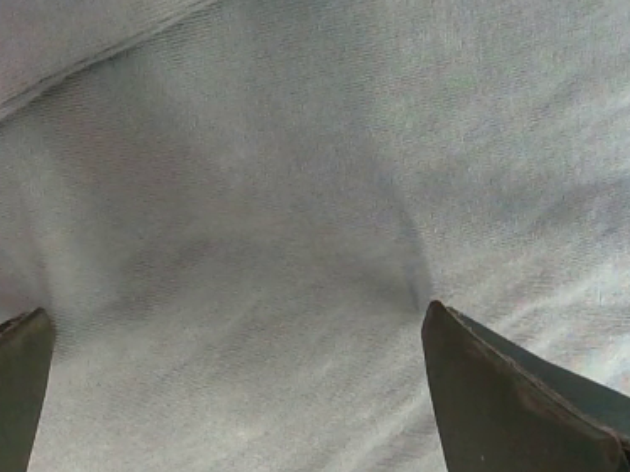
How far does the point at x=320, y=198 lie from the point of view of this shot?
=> 148 millimeters.
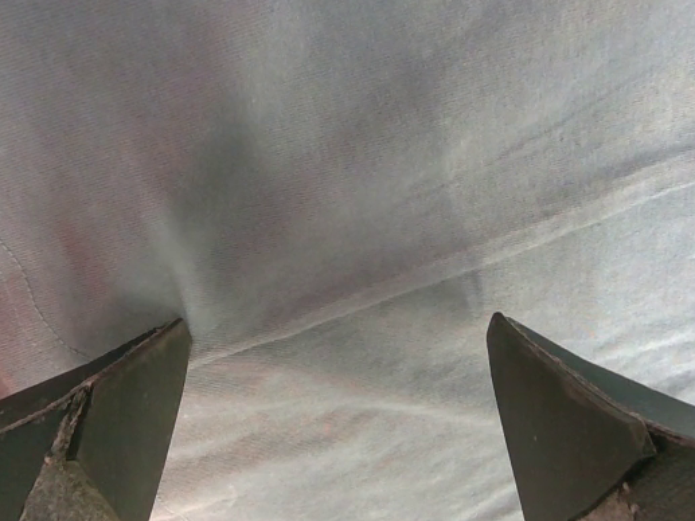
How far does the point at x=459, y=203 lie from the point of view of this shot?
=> 146 millimeters.
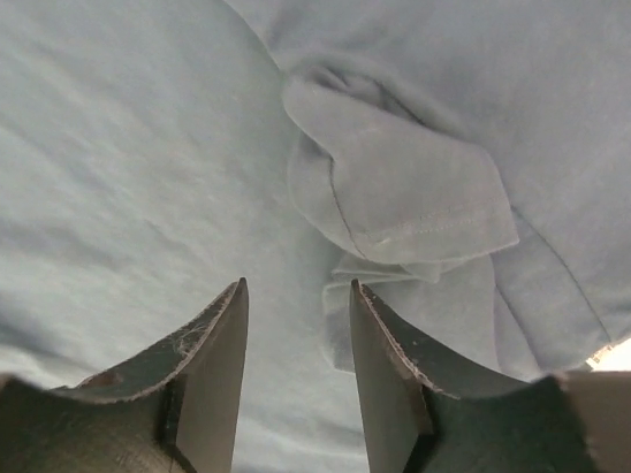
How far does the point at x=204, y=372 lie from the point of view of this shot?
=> 84 millimeters.
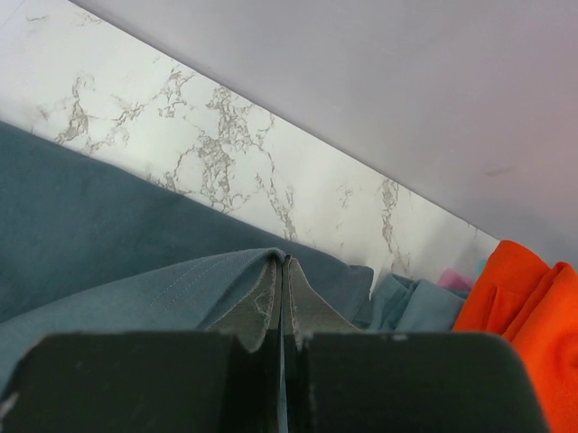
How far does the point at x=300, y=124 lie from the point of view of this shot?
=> 309 millimeters.
